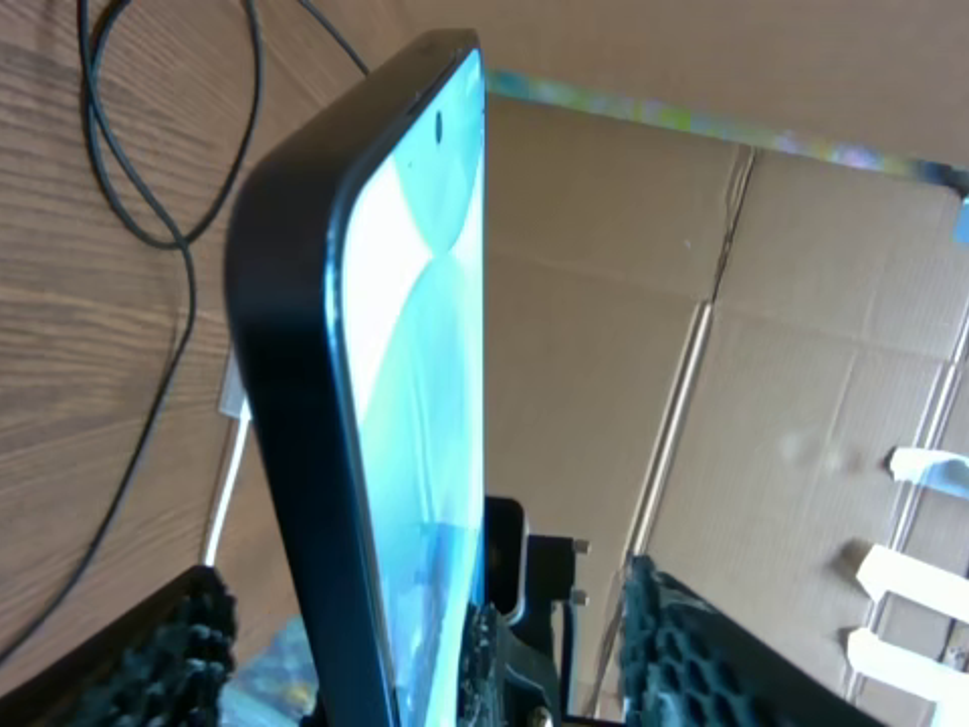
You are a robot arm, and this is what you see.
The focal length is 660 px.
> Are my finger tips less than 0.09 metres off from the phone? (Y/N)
Y
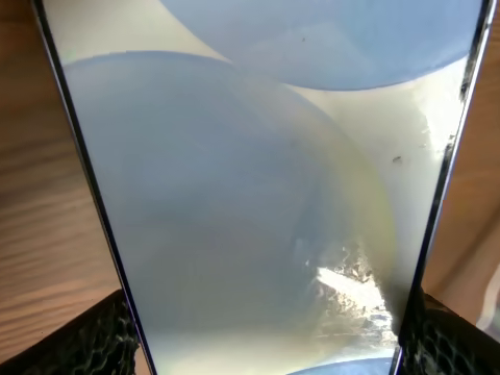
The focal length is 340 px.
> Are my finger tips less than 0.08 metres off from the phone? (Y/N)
Y
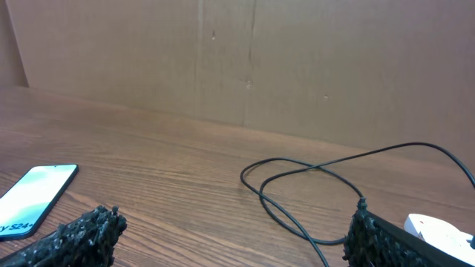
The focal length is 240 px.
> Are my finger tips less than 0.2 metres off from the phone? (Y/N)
N
